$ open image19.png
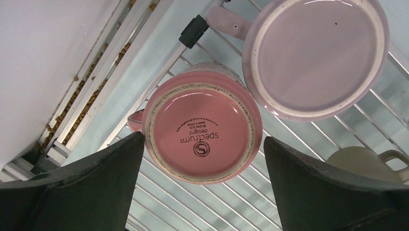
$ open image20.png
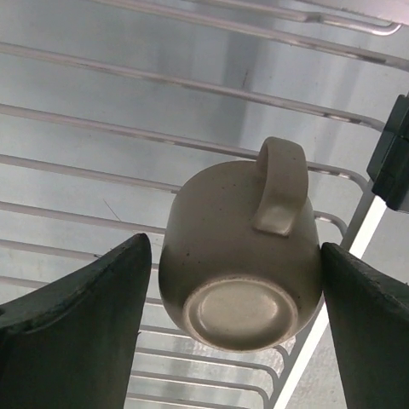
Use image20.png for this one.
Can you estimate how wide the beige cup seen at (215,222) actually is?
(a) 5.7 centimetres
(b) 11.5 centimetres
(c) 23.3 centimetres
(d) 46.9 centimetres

a

